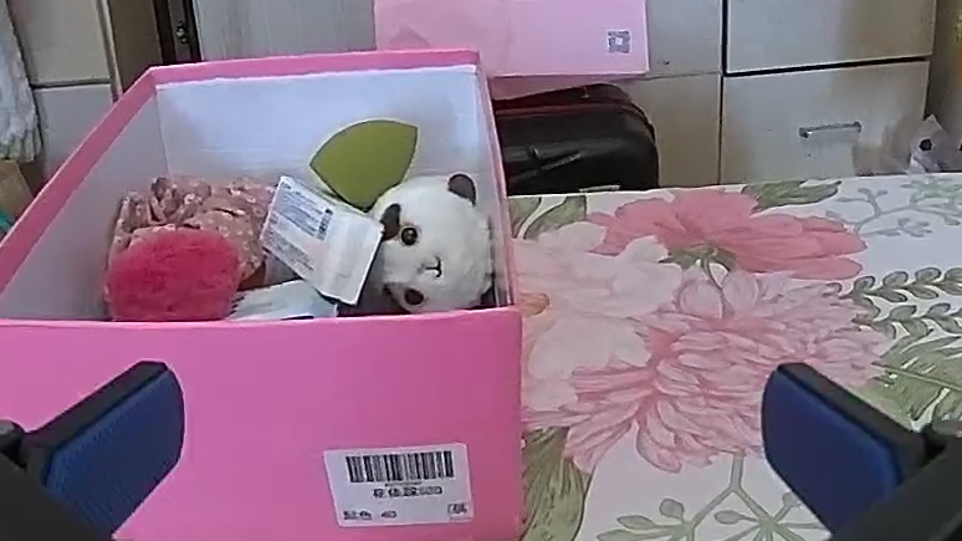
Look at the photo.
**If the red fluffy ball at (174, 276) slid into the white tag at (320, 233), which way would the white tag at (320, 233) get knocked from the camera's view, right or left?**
Right

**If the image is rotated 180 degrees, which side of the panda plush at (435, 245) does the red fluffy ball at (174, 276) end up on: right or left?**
Right

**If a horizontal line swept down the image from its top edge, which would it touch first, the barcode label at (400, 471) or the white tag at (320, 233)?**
The white tag

